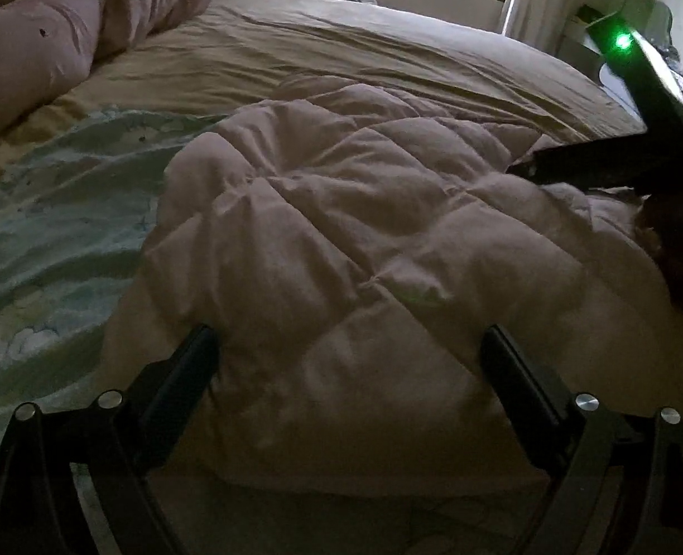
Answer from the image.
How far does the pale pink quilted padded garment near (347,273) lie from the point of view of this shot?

12.0 cm

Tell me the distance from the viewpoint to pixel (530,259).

12.3 cm

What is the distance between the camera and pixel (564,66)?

97.9 cm

